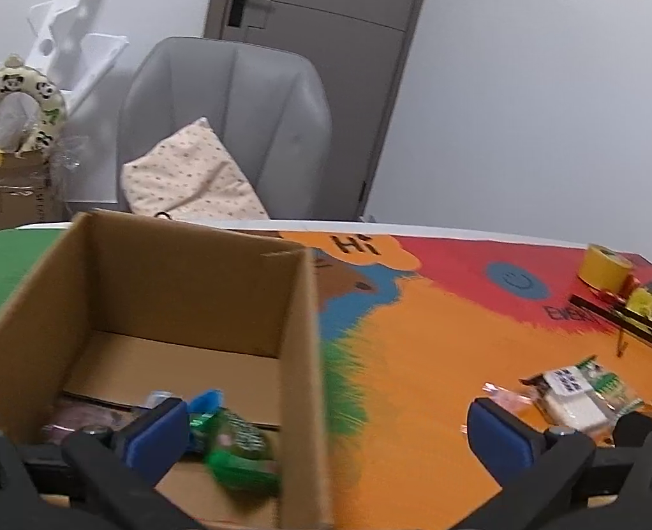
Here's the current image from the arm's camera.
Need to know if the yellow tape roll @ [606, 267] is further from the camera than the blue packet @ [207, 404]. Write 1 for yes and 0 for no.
1
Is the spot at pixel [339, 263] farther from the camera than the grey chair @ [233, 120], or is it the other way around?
grey chair @ [233, 120]
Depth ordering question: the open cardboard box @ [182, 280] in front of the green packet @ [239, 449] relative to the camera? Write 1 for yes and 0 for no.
0
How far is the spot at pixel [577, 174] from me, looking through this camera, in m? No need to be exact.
1.15
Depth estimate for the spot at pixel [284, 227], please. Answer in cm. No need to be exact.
57
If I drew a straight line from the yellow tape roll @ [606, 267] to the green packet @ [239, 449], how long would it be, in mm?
621
